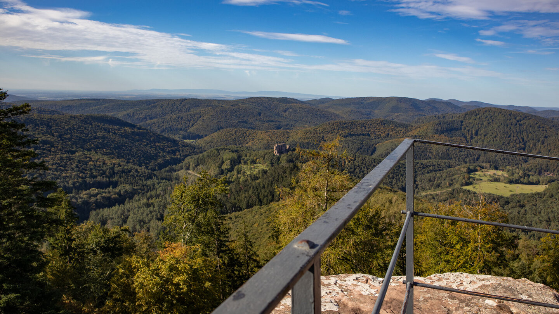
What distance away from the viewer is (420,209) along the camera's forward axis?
35.6 meters

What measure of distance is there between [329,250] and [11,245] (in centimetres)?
1139

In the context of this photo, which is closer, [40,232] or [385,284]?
[385,284]

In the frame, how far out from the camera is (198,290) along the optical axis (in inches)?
495

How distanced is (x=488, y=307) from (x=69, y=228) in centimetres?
2733

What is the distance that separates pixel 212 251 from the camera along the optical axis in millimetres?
19375

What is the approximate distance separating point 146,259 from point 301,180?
9742 millimetres

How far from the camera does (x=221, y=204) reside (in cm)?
1703

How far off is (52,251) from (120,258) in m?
6.29

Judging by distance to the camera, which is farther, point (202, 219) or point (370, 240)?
point (202, 219)

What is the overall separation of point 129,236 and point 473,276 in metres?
35.8

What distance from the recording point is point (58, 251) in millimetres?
23578

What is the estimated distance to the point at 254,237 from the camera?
48.4 meters

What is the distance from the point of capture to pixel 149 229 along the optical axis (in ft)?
258

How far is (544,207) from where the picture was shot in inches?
2921

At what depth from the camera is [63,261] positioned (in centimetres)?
2261

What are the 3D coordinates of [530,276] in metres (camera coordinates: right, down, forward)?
(17.14, 8.18, 20.55)

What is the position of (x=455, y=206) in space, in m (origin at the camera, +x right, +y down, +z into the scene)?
(12.30, 3.47, 21.06)

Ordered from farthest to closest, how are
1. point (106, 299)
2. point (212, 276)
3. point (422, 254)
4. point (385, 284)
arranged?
point (422, 254)
point (106, 299)
point (212, 276)
point (385, 284)

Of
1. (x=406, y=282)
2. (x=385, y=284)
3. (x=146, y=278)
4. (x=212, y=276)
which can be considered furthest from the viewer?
(x=212, y=276)

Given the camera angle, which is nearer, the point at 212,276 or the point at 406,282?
the point at 406,282

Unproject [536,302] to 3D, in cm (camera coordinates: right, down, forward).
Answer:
(162, 92, 189)

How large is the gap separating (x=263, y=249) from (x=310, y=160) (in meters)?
28.8
